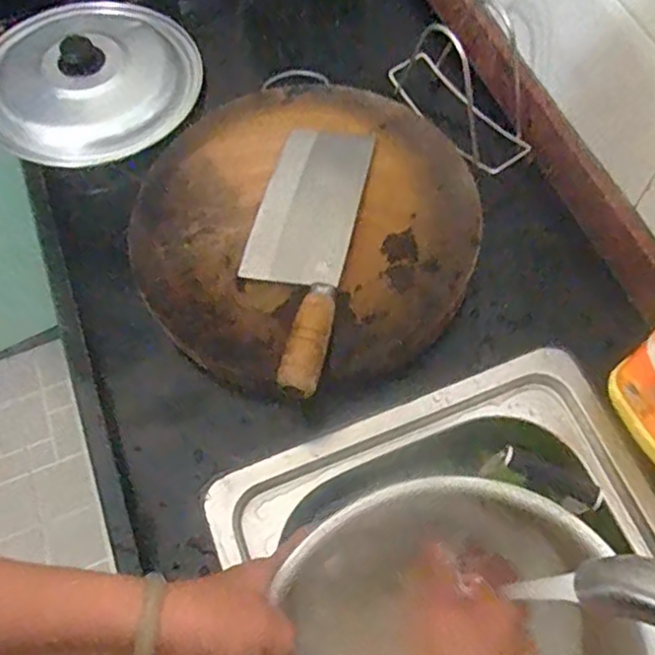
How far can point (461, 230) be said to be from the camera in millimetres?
615

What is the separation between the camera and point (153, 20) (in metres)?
0.813

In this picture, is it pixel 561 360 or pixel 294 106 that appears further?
pixel 294 106

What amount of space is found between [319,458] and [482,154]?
1.151 feet

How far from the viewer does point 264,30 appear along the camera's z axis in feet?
3.203

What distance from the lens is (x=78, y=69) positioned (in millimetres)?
764

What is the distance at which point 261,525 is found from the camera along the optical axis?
1.873ft

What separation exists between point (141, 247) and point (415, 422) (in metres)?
0.322

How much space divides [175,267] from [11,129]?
353mm

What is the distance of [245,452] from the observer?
1.906 ft

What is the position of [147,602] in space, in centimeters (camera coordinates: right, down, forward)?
(-9.8, 15.1, 34.6)

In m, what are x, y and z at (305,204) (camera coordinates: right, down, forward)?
(-0.021, -0.121, 0.635)

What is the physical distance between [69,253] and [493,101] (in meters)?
0.483

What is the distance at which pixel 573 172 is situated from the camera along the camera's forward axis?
631 millimetres

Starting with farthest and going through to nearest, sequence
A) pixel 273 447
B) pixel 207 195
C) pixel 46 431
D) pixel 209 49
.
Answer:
pixel 46 431, pixel 209 49, pixel 207 195, pixel 273 447

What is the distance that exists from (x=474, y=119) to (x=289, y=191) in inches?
7.78

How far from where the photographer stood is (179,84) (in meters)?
0.772

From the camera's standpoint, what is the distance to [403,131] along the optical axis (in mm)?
683

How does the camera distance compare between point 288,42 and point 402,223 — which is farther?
point 288,42

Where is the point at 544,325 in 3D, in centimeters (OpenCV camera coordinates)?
(21.1, -0.1, 61.2)

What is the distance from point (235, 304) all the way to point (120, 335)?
0.381ft

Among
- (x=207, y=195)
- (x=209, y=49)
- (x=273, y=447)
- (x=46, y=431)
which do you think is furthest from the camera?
(x=46, y=431)

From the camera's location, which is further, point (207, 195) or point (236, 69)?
point (236, 69)
